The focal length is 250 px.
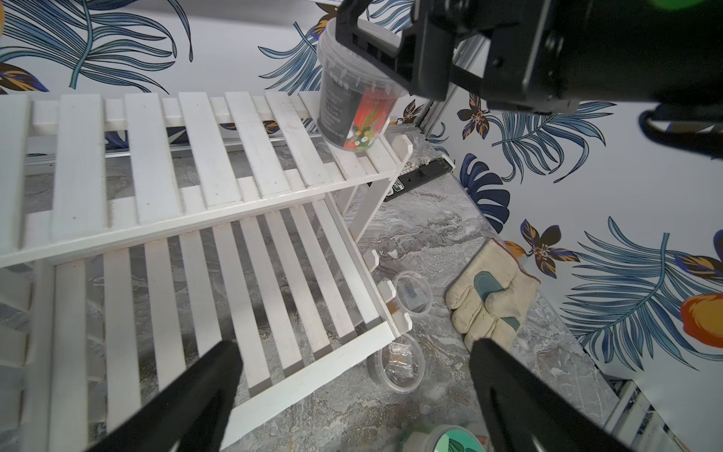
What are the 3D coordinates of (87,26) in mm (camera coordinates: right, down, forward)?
(-353, -227, 331)

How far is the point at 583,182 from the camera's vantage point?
1.711ft

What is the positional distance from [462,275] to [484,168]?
327 millimetres

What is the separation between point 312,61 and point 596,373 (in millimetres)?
801

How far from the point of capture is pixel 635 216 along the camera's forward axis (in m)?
0.468

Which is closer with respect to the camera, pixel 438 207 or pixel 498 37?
pixel 498 37

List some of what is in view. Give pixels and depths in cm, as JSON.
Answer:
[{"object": "tub", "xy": [353, 98], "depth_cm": 17.4}]

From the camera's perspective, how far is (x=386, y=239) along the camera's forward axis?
519 millimetres

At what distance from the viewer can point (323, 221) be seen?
0.337m

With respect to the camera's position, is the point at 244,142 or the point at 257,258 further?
the point at 257,258

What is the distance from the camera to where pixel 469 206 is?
651mm

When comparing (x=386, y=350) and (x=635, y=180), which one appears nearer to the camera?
(x=386, y=350)

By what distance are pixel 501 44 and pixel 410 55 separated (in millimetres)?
49

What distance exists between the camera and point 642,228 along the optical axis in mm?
463

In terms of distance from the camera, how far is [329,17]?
453 millimetres

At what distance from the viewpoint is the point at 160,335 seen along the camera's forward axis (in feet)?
0.739

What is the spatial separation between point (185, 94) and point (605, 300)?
0.778 metres

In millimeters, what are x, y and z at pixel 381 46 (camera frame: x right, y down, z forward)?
(15, -89, 144)
